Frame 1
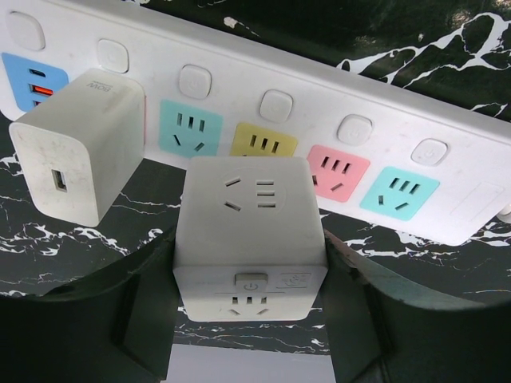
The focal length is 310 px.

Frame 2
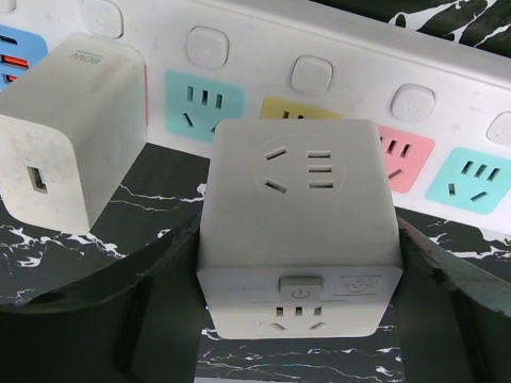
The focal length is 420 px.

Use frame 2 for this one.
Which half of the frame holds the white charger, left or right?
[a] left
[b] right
a

